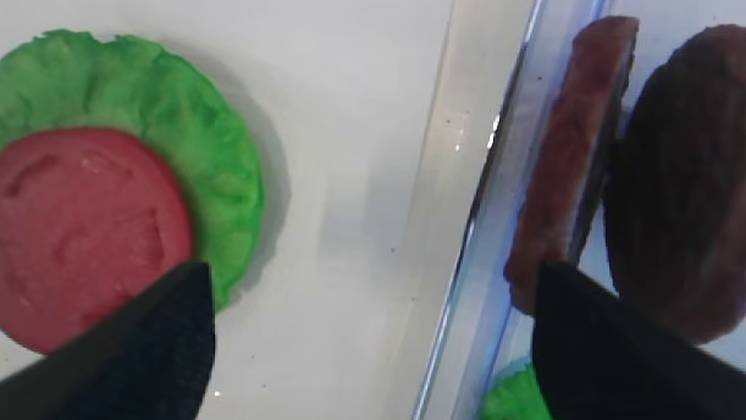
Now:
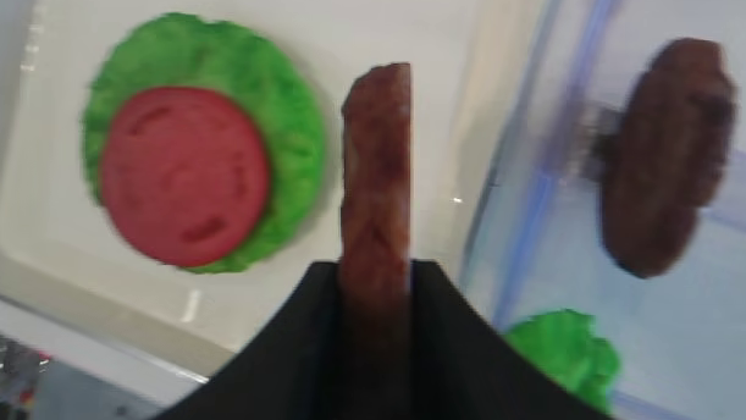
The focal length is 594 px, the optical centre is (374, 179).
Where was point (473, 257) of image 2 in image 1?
[457, 297]
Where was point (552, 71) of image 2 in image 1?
[535, 67]
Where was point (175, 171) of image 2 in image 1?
[70, 239]
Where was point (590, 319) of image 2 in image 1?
hidden
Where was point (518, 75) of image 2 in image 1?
[494, 75]
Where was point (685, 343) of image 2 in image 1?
hidden
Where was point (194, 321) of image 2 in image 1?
hidden
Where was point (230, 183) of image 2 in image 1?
[144, 249]
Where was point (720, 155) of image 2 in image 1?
out of view
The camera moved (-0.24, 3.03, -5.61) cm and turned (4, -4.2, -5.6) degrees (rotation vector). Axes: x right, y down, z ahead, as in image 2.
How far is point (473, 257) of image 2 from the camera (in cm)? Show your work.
Same point in image 1: (457, 297)
Lens distortion: small
Without the rotation = (457, 297) rotated by (-4, 4.2, 5.6) degrees = (489, 352)
Disparity in y = 352 - 257 = 95 px
Pixels from centre = 352 - 179 = 173 px
Depth = (focal length * move down - pixels from centre * move ahead) / disparity = (594 * 3.03 - 173 * (-5.61)) / 95 = (1799.82 - (-970.53)) / 95 = 2770.35 / 95 = 29.2 cm
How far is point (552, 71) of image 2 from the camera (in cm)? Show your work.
Same point in image 1: (535, 67)
Lens distortion: small
Without the rotation = (535, 67) rotated by (-4, 4.2, 5.6) degrees = (589, 126)
Disparity in y = 126 - 71 = 55 px
Pixels from centre = 126 - 179 = -53 px
Depth = (focal length * move down - pixels from centre * move ahead) / disparity = (594 * 3.03 - (-53) * (-5.61)) / 55 = (1799.82 - 297.33) / 55 = 1502.49 / 55 = 27.3 cm
